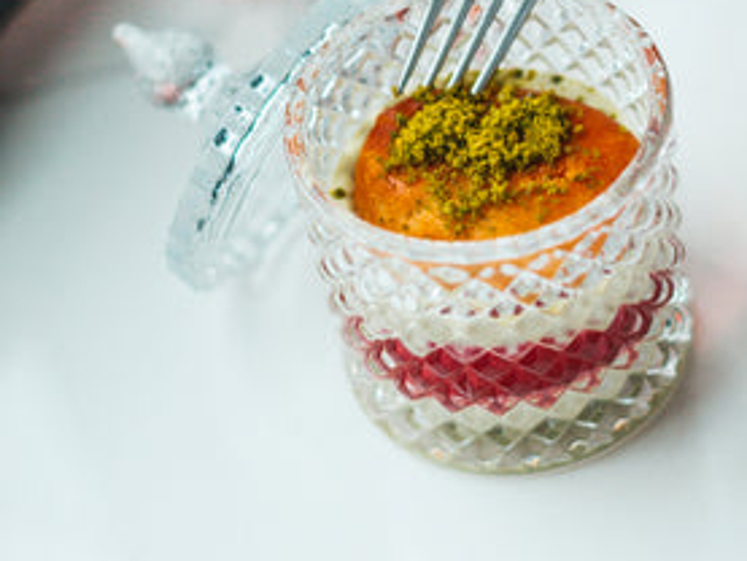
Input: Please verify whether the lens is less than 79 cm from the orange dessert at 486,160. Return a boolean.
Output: True
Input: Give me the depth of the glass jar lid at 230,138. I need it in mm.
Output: It's roughly 592 mm from the lens.
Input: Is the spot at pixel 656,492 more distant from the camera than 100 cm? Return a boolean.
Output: False
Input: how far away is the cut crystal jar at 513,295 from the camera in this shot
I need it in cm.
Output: About 55.4 cm from the camera.
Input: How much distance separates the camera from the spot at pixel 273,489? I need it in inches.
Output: It's about 23.8 in away.
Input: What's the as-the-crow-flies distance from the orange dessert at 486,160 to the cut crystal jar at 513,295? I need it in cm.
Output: Straight line: 3.1 cm.
